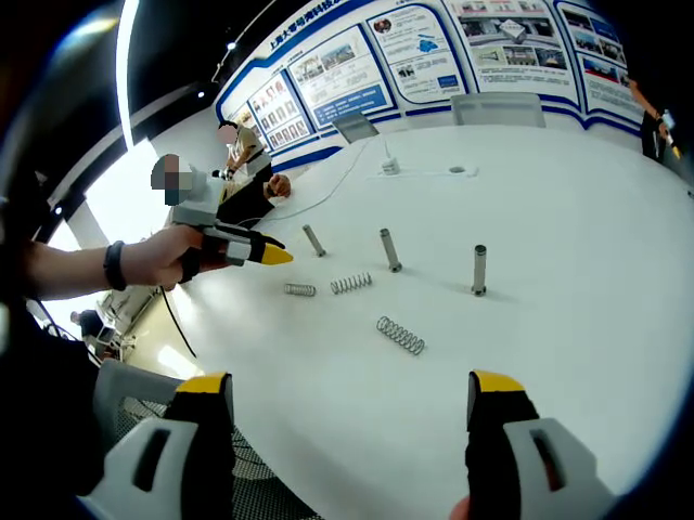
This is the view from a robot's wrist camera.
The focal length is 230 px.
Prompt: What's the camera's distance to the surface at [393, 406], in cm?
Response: 16.3 centimeters

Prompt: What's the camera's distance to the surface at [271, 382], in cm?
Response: 22.1 centimeters

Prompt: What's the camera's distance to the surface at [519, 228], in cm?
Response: 24.9 centimeters

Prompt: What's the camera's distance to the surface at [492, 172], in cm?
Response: 38.1 centimeters

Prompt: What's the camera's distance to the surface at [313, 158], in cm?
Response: 297.9 centimeters

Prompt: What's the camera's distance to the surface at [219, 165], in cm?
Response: 367.5 centimeters

